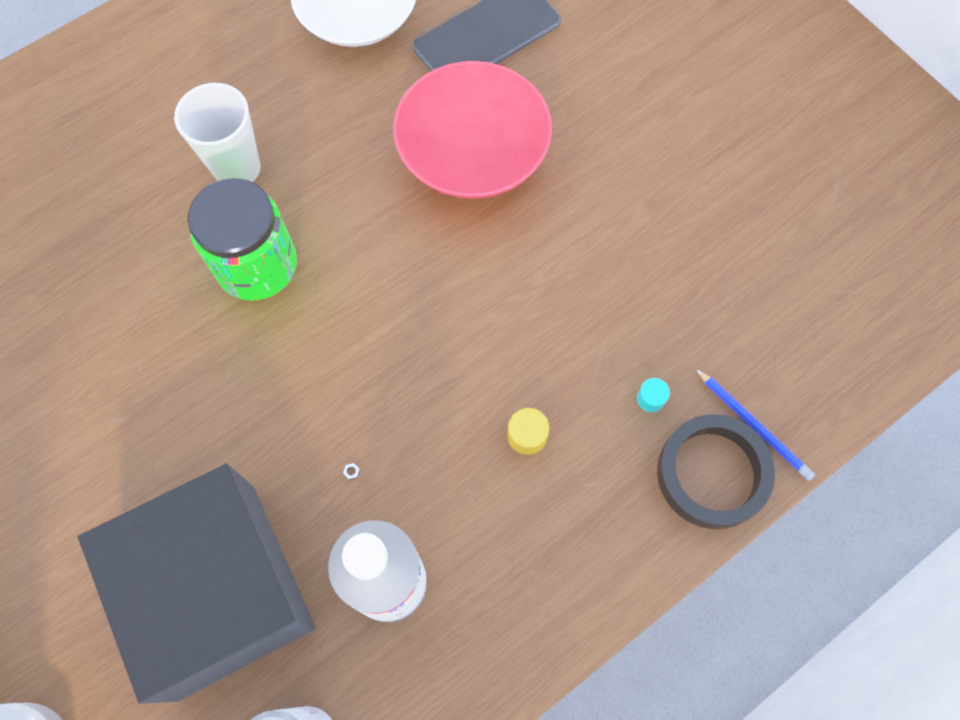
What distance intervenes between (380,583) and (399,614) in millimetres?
104

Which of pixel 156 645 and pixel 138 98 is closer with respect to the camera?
pixel 156 645

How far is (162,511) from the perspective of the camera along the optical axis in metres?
0.71

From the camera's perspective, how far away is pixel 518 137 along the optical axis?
3.056 feet

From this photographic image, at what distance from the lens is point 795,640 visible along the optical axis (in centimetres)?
140.4

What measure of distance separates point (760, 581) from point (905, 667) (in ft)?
1.33

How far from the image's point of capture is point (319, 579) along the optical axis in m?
0.79

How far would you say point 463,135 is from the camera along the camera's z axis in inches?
36.95

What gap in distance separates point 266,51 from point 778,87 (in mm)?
557

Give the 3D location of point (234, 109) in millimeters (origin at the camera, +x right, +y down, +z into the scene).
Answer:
(-241, -246, 877)

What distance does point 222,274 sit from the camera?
82.4cm

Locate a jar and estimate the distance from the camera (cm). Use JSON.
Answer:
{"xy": [242, 238], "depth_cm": 78.6}

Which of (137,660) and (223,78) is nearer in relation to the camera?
(137,660)

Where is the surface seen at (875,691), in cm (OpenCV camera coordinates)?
(45.7, 38.3, 103.3)

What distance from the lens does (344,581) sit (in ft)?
2.13

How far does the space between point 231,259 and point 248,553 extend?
10.33 inches

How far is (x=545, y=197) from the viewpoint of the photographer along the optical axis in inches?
36.13

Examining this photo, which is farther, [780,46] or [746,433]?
[780,46]

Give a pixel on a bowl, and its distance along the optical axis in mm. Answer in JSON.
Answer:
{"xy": [472, 129], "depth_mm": 941}
